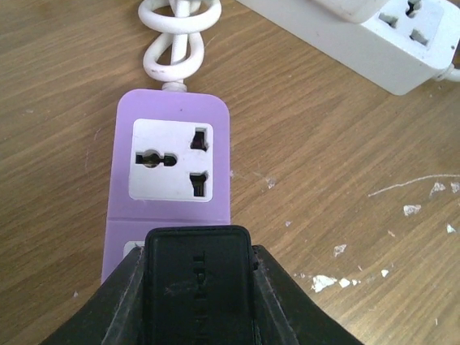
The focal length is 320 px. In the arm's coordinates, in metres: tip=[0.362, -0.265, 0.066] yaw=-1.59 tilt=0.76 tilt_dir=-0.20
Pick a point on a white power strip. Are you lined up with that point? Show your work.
White power strip: at (401, 49)
Where the gripper would land if lowered straight down: (201, 267)
Offset right in the picture ≈ 0.111 m
Offset up in the picture ≈ 0.105 m
Picture right, in the arm's axes = (cos(yaw), sin(yaw)) = (cos(-1.59), sin(-1.59)) = (-0.019, -1.000)
Picture up, in the arm's axes = (-sin(yaw), cos(yaw)) = (1.000, -0.019)
Move = offset right × picture right + offset up × picture up = 0.111 × (-0.019, -1.000) + 0.105 × (1.000, -0.019) = (0.103, -0.113) m
Target = tip + move = (0.362, -0.265) + (0.103, -0.113) = (0.465, -0.378) m
Length of the move = √(0.103² + (-0.113)²) = 0.153 m
Lined up (within 0.02 m)? 0.153 ≥ 0.02, so no
